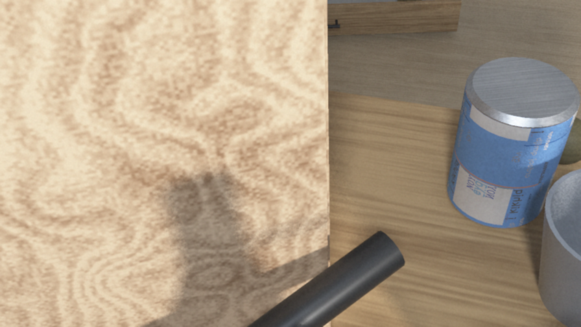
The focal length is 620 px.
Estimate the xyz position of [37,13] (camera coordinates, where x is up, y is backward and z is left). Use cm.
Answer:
(4.9, -20.2, 8.3)

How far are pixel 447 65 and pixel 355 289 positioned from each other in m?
1.52

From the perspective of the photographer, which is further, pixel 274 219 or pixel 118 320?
pixel 118 320

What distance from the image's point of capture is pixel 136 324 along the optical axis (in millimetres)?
335

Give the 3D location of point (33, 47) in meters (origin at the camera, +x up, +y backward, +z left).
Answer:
(0.039, -0.210, 0.087)

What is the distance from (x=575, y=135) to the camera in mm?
486

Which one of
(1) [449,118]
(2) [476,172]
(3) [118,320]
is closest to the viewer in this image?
(3) [118,320]

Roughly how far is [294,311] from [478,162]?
0.20 metres

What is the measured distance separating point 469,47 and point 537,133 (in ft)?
4.80

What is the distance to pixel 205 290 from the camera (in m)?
0.33

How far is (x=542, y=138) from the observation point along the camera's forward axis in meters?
0.40

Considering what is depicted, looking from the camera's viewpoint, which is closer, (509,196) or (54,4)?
(54,4)

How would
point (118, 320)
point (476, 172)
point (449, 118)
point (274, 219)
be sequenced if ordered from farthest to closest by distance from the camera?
point (449, 118)
point (476, 172)
point (118, 320)
point (274, 219)

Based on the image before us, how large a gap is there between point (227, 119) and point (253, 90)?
0.02m

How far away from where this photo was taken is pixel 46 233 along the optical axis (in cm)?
27.2

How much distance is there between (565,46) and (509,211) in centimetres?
149.7

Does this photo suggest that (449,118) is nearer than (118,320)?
No

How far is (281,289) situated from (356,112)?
26.5 cm

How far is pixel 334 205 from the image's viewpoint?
49.5cm

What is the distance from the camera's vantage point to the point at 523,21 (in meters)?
1.86

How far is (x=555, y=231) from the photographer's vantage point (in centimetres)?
36.6

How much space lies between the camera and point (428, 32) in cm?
182.6

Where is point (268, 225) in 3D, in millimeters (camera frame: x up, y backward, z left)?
(-30, -304, 11)
